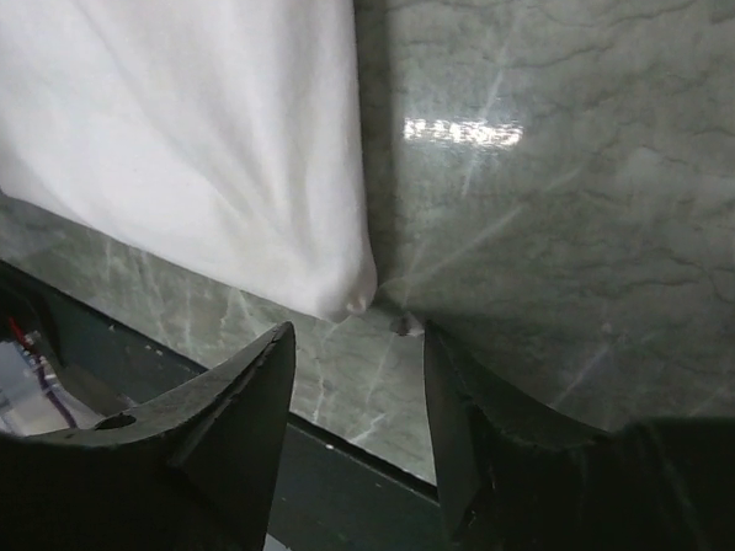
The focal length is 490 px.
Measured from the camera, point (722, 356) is 10.1 cm away.
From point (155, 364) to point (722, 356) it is 28.7 cm.
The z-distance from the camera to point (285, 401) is 13.2 cm.
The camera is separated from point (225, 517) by 8.3 cm.
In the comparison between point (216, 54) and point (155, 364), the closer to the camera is point (216, 54).
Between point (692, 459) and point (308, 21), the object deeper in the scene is point (308, 21).
